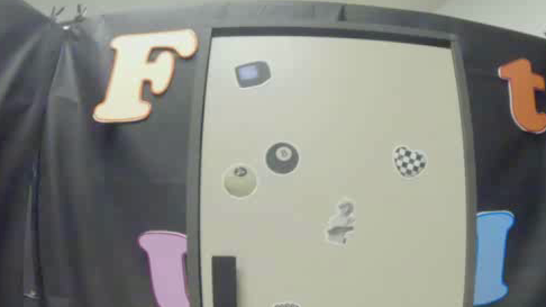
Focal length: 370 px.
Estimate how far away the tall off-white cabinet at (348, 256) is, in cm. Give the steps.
Real size ≈ 35.6 cm
Edge pixels: (200, 256), (469, 256)
Size in the image = 469 - 200 = 269 px
Depth = focal length * real size / size in the image = 370 * 35.6 / 269 = 49.0 cm
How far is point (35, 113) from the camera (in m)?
0.807
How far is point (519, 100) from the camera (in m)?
0.960
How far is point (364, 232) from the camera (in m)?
0.462
